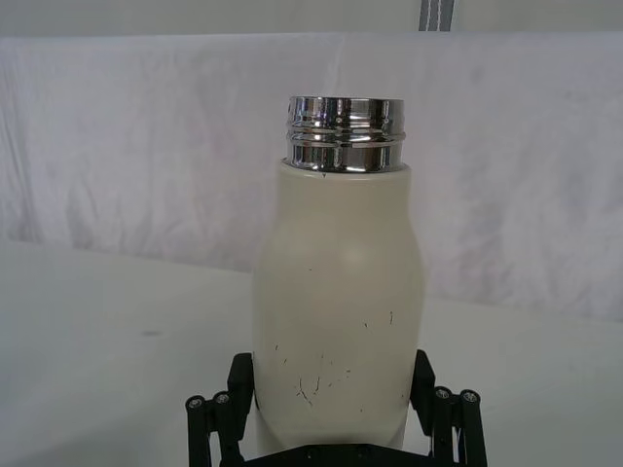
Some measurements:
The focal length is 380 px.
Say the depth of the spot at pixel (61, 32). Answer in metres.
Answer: 0.800 metres
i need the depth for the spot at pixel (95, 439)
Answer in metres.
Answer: 0.265 metres
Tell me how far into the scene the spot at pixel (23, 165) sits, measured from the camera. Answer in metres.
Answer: 0.644 metres
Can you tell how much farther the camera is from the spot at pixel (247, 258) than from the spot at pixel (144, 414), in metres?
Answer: 0.306 metres
